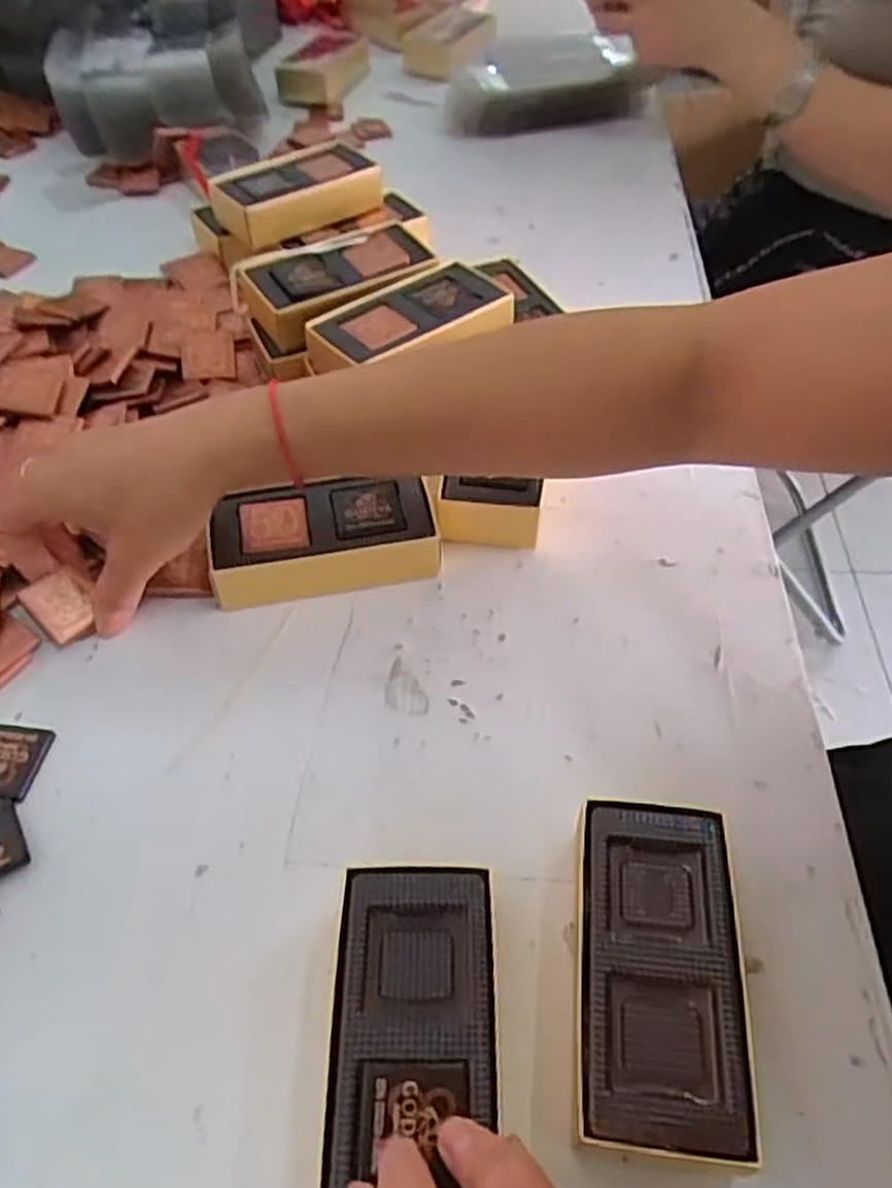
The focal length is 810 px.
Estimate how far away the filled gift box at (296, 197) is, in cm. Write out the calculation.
Opposite edges: (217, 222), (377, 164)
Physical size ≈ 12.3 cm
Apparent size = √((377 - 217)² + (222 - 164)²) = 170 px
Depth = focal length · physical size / apparent size = 810 · 12.3 / 170 = 58.6 cm
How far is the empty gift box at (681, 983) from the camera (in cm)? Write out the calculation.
Opposite edges: (674, 806), (674, 1160)
Physical size ≈ 12.7 cm
Apparent size = 1160 - 806 = 354 px
Depth = focal length · physical size / apparent size = 810 · 12.7 / 354 = 29.1 cm
